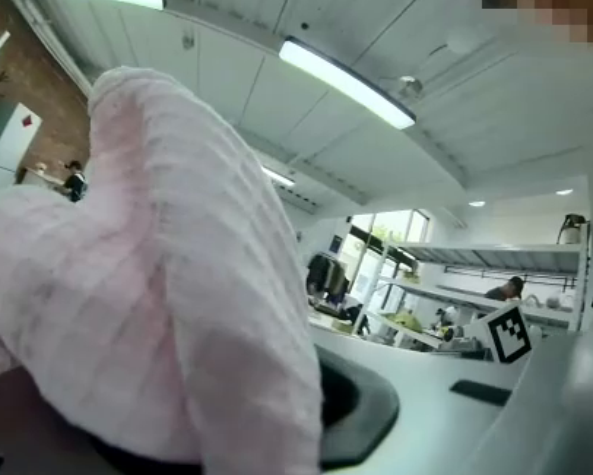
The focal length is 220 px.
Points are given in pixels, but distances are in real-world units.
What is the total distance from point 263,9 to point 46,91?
12.728ft

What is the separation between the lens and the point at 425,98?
1.856 m

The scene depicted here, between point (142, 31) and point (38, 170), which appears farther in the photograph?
point (38, 170)

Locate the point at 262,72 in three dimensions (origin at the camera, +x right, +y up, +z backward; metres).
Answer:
(-0.297, 1.883, -2.123)

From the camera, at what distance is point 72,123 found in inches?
104.28

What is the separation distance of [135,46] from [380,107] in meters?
3.183

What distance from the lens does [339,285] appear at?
20.569 ft

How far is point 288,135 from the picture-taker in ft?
11.000

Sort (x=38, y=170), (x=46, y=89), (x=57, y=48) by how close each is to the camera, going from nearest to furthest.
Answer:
(x=57, y=48) < (x=46, y=89) < (x=38, y=170)

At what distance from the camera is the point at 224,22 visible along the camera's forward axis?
4.465 ft

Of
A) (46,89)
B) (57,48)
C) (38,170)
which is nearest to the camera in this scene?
(57,48)

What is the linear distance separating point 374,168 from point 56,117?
5844mm

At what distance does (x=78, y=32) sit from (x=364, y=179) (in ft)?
17.614

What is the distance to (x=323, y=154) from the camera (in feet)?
11.882

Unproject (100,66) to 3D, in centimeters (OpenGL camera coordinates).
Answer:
(-329.6, 307.7, -220.7)

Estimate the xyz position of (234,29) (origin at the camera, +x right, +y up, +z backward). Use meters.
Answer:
(-0.425, 1.809, -1.401)

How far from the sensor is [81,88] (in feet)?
7.599

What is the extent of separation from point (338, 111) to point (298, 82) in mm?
598

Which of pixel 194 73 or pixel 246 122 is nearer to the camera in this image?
pixel 194 73

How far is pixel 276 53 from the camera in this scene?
155.4 centimetres

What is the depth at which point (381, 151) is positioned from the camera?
298.0 centimetres

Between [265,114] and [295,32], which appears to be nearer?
[295,32]

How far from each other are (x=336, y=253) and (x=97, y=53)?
716.6cm
